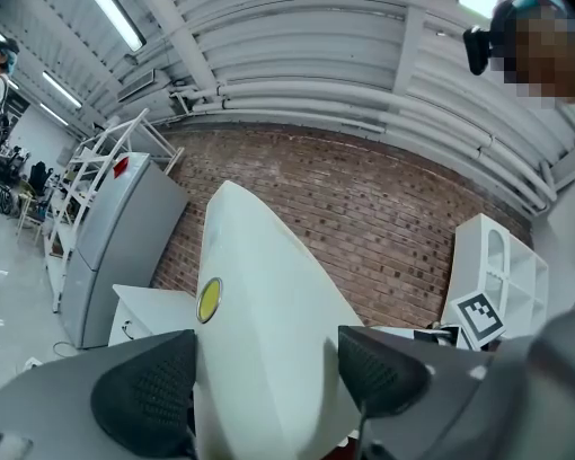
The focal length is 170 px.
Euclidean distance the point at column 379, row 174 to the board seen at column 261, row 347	1.51 meters
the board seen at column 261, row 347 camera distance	0.05 meters
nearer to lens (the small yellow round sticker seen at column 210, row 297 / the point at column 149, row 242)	the small yellow round sticker seen at column 210, row 297
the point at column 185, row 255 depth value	1.27 meters
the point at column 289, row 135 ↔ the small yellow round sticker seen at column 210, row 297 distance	1.75 meters
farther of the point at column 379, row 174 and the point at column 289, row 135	the point at column 289, row 135
